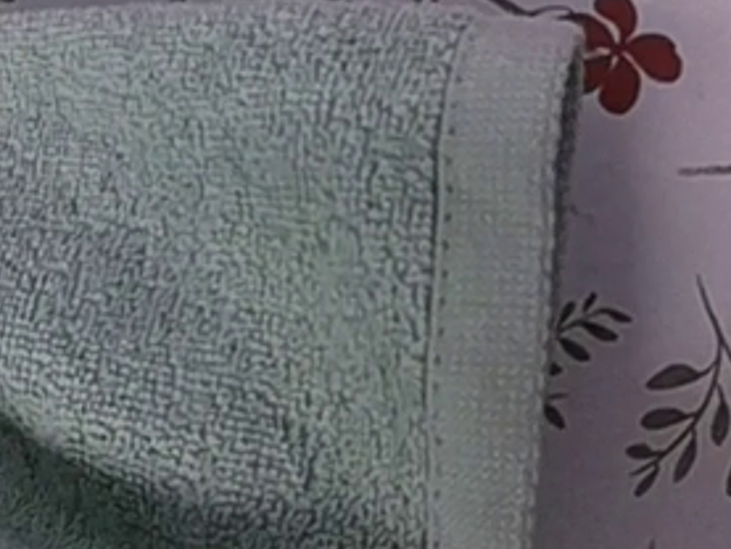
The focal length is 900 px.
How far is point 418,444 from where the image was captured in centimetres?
12.6

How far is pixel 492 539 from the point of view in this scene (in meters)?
0.124

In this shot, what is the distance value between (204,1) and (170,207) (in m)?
0.039

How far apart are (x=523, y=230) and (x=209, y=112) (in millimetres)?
50

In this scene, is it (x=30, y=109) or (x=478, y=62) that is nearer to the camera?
(x=478, y=62)

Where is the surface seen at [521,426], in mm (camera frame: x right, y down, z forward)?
(21, 21, 121)

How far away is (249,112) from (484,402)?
5.3 centimetres

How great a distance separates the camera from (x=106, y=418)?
0.137 metres

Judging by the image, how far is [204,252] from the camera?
0.441 feet

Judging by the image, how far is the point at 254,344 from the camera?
0.133m

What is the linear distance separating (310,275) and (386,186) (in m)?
0.018

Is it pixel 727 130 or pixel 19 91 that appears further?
pixel 19 91

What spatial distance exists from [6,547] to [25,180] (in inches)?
2.44

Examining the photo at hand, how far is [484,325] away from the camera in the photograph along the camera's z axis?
12.0 centimetres

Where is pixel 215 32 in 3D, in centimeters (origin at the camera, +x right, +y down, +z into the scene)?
(-2.3, -3.6, 13.1)

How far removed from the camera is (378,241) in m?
0.124

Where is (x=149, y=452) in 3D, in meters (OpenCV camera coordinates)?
(-0.034, 0.027, 0.136)

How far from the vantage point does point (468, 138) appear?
0.117 m

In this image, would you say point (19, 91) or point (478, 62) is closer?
point (478, 62)

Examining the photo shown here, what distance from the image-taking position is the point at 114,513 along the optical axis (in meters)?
0.139
